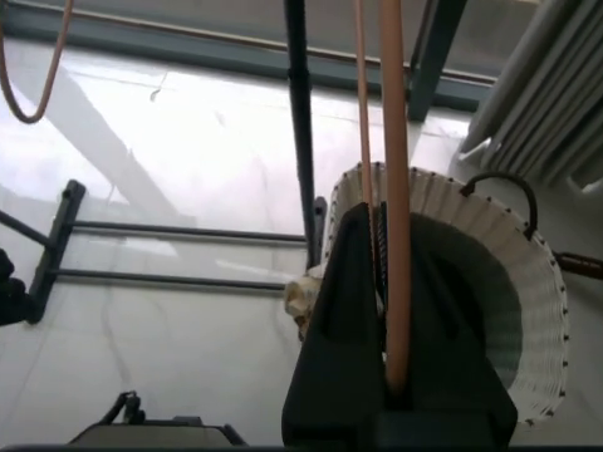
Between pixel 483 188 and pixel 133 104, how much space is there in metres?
1.152

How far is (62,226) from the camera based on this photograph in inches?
46.96

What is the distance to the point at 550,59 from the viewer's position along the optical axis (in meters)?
0.856

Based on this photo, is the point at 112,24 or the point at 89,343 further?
the point at 112,24

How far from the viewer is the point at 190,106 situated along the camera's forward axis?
4.503 ft

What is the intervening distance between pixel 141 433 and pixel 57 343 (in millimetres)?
487

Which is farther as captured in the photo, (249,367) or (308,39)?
(308,39)

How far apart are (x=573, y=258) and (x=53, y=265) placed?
1.395 metres

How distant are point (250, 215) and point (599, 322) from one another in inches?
40.52

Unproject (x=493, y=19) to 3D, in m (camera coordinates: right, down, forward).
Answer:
(0.536, -0.579, 1.090)

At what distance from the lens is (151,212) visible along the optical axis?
123.8 cm

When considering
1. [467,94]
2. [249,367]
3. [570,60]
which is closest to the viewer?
[570,60]

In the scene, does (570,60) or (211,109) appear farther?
(211,109)

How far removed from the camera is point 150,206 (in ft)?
4.090

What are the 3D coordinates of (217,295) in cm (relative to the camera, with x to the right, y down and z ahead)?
(-22.3, 18.9, 113.9)

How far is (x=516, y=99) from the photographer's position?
1.015 metres

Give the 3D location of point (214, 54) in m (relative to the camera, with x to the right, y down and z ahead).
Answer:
(-0.285, -0.570, 1.382)

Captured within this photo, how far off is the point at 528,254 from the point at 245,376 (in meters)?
0.734

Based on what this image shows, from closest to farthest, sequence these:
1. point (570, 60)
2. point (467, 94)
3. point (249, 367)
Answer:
point (570, 60)
point (249, 367)
point (467, 94)

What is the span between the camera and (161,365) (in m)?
1.079

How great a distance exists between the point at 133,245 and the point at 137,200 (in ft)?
0.465

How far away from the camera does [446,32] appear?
98.7 centimetres

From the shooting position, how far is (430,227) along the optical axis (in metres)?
0.888
